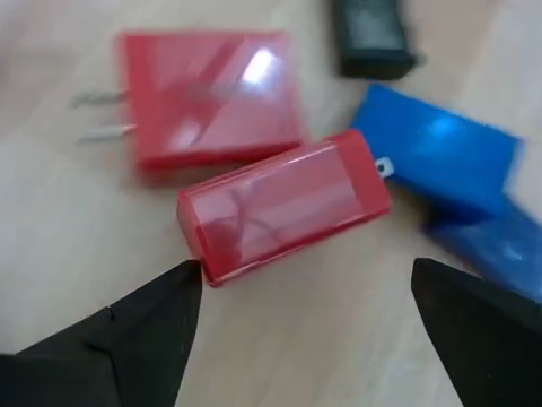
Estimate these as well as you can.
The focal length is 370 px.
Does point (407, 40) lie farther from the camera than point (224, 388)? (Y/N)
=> Y
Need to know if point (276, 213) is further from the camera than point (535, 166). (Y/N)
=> N
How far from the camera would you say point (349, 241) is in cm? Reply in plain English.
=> The depth is 15.3 cm.
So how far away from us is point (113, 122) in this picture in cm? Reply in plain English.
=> Roughly 13.7 cm.
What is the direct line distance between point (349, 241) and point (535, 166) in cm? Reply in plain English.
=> approx 11.4 cm
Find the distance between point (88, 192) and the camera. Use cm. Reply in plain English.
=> 13.0 cm, roughly.
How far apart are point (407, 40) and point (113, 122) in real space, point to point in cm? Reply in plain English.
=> Straight line: 12.9 cm.
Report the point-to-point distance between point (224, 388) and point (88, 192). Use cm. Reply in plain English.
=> About 8.5 cm.
